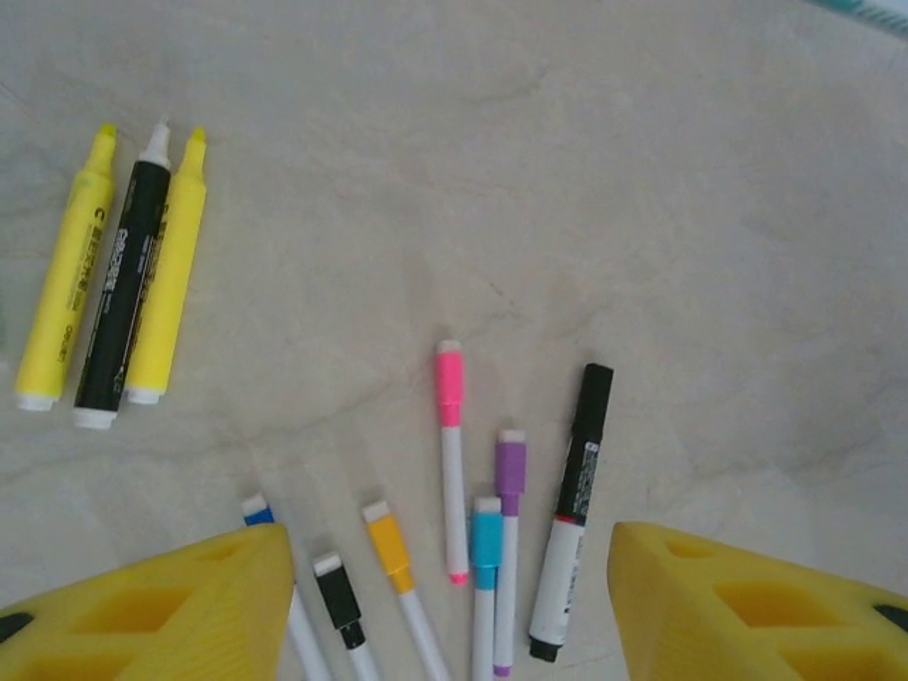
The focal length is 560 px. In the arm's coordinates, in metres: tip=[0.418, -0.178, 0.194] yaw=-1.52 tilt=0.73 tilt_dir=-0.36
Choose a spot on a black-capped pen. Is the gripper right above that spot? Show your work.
Black-capped pen: pixel (339, 599)
Where the gripper would land: (321, 494)
Error right in the image ≈ 0.008 m
Error up in the image ≈ -0.043 m
Image right, in the arm's axes = (cos(yaw), sin(yaw)) = (cos(-1.52), sin(-1.52)) = (0.051, -0.999)
Image up, in the arm's axes = (-sin(yaw), cos(yaw)) = (0.999, 0.051)
Move = error right × image right + error up × image up = 0.008 × (0.051, -0.999) + (-0.043) × (0.999, 0.051) = (-0.043, -0.010) m
New position = tip + move = (0.418, -0.178) + (-0.043, -0.010) = (0.375, -0.188) m
Length of the move = √((-0.043)² + (-0.010)²) = 0.044 m
Lined up (within 0.02 m)? 0.044 ≥ 0.02, so no
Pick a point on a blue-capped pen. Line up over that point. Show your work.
Blue-capped pen: pixel (257, 508)
Where the gripper would land: (321, 494)
Error right in the image ≈ -0.027 m
Error up in the image ≈ -0.006 m
Image right, in the arm's axes = (cos(yaw), sin(yaw)) = (cos(-1.52), sin(-1.52)) = (0.051, -0.999)
Image up, in the arm's axes = (-sin(yaw), cos(yaw)) = (0.999, 0.051)
Move = error right × image right + error up × image up = -0.027 × (0.051, -0.999) + (-0.006) × (0.999, 0.051) = (-0.007, 0.027) m
New position = tip + move = (0.418, -0.178) + (-0.007, 0.027) = (0.411, -0.151) m
Length of the move = √((-0.007)² + 0.027²) = 0.028 m
Already lined up (within 0.02 m)? 0.028 ≥ 0.02, so no
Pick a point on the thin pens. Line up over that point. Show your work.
Thin pens: pixel (454, 497)
Where the gripper would land: (321, 494)
Error right in the image ≈ 0.060 m
Error up in the image ≈ -0.003 m
Image right, in the arm's axes = (cos(yaw), sin(yaw)) = (cos(-1.52), sin(-1.52)) = (0.051, -0.999)
Image up, in the arm's axes = (-sin(yaw), cos(yaw)) = (0.999, 0.051)
Move = error right × image right + error up × image up = 0.060 × (0.051, -0.999) + (-0.003) × (0.999, 0.051) = (0.000, -0.060) m
New position = tip + move = (0.418, -0.178) + (0.000, -0.060) = (0.418, -0.238) m
Length of the move = √(0.000² + (-0.060)²) = 0.060 m
Already lined up (within 0.02 m)? 0.060 ≥ 0.02, so no
